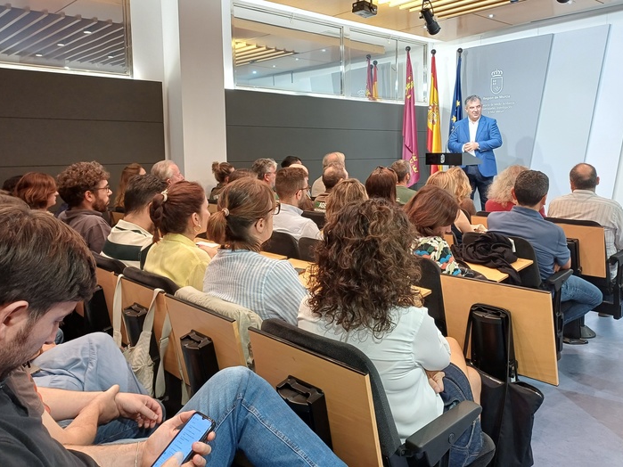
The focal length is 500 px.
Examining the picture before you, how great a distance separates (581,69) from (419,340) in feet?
23.2

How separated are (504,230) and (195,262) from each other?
6.66 feet

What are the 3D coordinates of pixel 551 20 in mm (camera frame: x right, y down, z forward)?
(3515, -3116, 7262)

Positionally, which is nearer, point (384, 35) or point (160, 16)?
point (160, 16)

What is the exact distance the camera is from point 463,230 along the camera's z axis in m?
3.48

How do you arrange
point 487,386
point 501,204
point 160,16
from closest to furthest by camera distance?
point 487,386, point 501,204, point 160,16

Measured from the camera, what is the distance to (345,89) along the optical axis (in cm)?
788

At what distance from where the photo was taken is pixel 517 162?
7.86 meters

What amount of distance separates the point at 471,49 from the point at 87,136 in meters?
6.16

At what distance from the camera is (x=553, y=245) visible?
3.11 m

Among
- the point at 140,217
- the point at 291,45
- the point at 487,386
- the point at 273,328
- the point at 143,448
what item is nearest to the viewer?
the point at 143,448

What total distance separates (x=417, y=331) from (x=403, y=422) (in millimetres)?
280

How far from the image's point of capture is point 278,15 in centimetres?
703

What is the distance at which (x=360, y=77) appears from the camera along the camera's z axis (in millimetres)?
8077

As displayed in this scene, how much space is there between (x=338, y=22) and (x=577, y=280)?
5751 millimetres

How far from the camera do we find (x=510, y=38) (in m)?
7.77

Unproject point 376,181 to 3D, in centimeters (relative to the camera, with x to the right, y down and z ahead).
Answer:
(49, -39, 370)

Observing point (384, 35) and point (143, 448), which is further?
point (384, 35)

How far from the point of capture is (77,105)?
5.51 meters

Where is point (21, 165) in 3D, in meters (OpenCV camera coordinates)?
(-3.05, -0.72, 5.22)

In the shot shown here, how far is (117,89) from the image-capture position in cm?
578

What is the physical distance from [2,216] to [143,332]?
1265 millimetres

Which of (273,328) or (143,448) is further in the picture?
(273,328)
